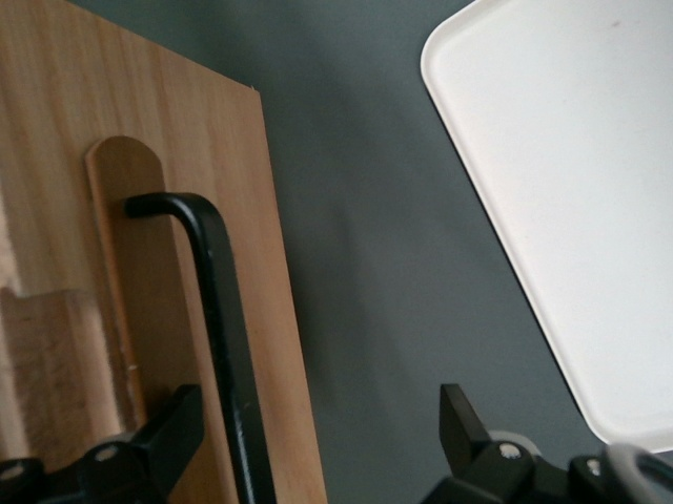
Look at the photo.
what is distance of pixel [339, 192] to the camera 0.393 m
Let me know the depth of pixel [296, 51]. 0.389 m
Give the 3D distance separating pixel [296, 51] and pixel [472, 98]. 0.174 m
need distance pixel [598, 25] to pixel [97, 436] 0.392 m
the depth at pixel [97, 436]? 0.120 m
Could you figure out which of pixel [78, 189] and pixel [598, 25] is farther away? Pixel [598, 25]
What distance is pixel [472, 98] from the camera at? 0.337 m
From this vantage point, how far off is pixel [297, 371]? 0.243 m
